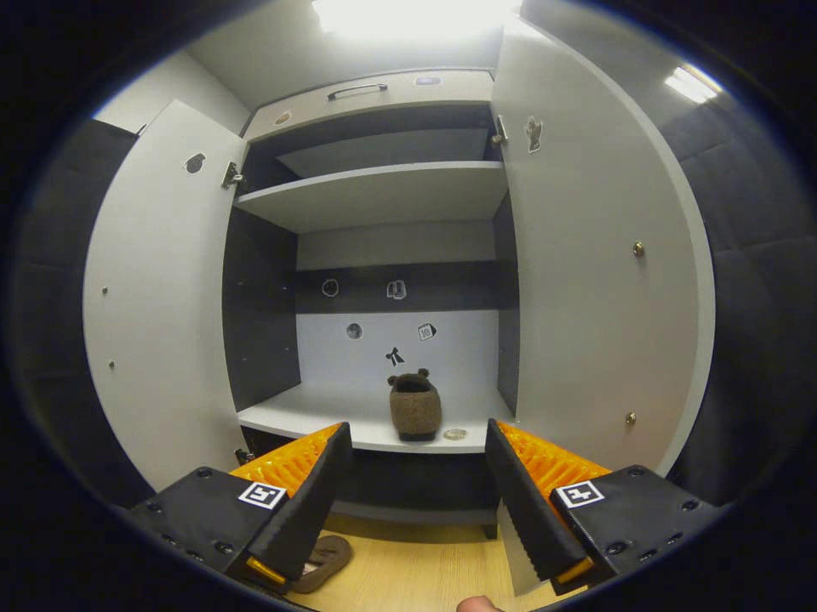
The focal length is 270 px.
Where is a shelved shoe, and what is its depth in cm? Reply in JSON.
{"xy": [414, 405], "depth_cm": 37.1}
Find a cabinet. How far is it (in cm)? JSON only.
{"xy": [384, 192], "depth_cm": 43.1}
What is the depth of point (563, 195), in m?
0.177
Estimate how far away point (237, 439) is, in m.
0.341
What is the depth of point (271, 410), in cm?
42.5
